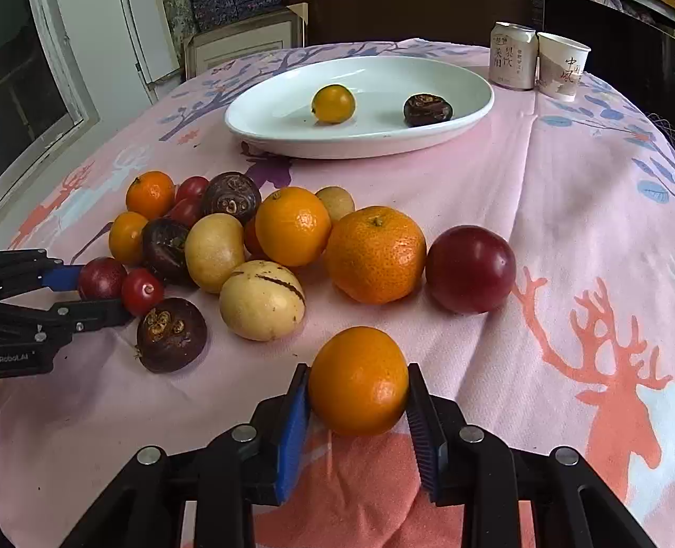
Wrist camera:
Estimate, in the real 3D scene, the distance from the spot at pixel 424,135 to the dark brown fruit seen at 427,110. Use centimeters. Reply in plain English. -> Around 6.1 centimetres.
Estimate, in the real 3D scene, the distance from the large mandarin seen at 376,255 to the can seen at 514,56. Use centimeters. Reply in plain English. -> Around 37.0 centimetres.
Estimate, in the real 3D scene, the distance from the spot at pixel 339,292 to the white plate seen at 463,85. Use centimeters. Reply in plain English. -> Around 27.3 centimetres.
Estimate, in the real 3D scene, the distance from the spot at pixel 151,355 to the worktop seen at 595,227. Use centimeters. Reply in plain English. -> Around 26.7 centimetres.
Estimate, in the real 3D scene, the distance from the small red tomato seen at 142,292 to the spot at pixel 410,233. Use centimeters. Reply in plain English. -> Around 14.8 centimetres.
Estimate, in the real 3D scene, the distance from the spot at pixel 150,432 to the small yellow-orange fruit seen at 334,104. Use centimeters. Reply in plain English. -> Around 27.2 centimetres.
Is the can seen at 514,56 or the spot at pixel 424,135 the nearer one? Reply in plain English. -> The spot at pixel 424,135, by the look of it.
